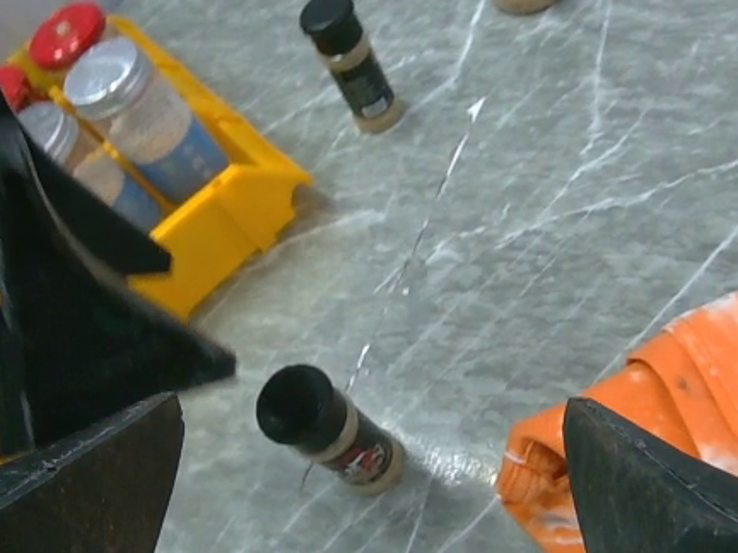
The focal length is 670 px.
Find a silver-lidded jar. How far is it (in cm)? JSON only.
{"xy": [115, 86], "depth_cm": 41.7}
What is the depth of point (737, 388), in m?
0.312
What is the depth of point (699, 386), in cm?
31.3
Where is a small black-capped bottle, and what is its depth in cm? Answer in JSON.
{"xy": [328, 17], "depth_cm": 45.0}
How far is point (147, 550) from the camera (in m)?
0.131
